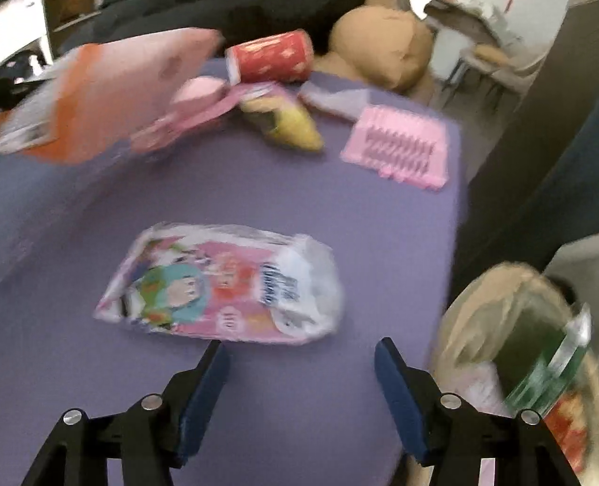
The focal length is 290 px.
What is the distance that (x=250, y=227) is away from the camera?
0.547ft

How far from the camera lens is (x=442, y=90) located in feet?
6.38

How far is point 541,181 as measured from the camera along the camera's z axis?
254 mm

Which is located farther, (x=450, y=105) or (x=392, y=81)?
(x=450, y=105)

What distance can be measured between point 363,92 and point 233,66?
145mm

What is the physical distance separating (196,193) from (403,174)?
14.8 cm

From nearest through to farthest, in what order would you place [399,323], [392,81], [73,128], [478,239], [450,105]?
[73,128]
[399,323]
[392,81]
[478,239]
[450,105]

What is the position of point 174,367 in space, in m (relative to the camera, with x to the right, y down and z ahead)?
(-0.057, 0.055, 0.113)

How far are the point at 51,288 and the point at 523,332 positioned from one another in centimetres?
35.1

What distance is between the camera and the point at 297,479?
0.291 ft

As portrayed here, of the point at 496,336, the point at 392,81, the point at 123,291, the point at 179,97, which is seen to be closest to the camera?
the point at 123,291

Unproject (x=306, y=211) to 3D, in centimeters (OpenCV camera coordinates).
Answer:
(0.4, -1.9, 17.9)

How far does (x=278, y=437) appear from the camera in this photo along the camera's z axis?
0.327ft

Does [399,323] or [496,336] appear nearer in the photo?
[399,323]

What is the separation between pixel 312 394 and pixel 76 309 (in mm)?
133

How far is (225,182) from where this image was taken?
190 mm

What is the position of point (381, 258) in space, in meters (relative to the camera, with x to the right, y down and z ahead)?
(0.047, 0.008, 0.162)

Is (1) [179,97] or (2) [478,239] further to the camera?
(2) [478,239]

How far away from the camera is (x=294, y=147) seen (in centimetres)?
22.0

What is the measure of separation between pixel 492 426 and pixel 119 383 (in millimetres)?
149

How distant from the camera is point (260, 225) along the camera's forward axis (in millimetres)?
169

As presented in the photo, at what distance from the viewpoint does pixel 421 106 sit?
12.28 inches

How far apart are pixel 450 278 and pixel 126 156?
26.0 centimetres
